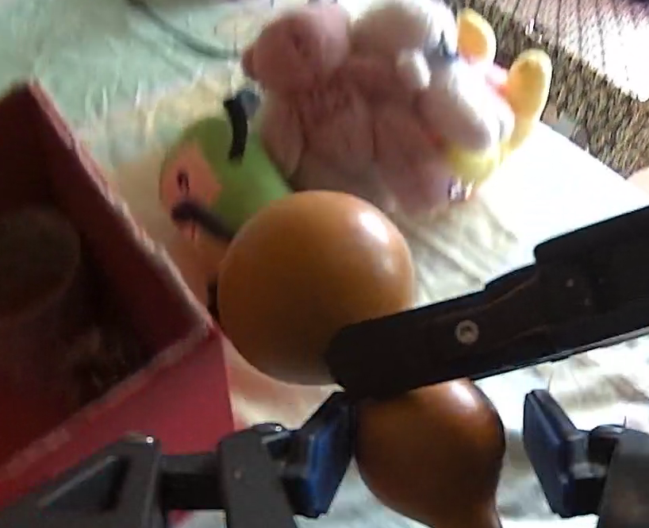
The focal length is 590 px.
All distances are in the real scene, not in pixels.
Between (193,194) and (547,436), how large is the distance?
0.27 meters

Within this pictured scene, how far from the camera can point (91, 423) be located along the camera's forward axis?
177mm

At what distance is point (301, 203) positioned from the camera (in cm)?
13.8

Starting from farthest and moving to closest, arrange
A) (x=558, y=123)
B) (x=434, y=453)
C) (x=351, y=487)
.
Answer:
(x=558, y=123)
(x=351, y=487)
(x=434, y=453)

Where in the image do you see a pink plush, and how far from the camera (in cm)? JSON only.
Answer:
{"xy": [348, 88], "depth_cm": 34.8}

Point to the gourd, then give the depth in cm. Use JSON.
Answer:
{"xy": [316, 287], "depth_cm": 13.0}

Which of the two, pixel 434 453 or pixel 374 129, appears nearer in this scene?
pixel 434 453

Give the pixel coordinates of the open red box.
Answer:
(39, 469)

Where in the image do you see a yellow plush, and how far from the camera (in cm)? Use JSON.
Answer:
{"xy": [499, 104], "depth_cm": 37.6}

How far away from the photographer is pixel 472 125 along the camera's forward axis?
1.150 ft

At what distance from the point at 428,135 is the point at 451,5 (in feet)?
2.74

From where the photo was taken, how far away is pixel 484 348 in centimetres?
10.5

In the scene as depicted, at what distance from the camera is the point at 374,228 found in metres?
0.14

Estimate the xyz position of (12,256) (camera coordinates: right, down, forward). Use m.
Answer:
(-0.198, -0.004, 0.333)

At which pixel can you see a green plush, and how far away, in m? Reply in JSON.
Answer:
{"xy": [229, 167], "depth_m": 0.328}

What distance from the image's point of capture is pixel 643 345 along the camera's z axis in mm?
356

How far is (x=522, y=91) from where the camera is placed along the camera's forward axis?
40.6 centimetres

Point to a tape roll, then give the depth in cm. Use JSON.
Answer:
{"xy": [15, 271], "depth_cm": 34.0}

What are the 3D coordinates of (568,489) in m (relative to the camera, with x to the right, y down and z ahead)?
(0.040, 0.039, 0.090)

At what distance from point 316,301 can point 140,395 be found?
0.302 ft

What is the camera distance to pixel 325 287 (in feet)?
0.43

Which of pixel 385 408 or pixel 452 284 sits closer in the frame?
pixel 385 408
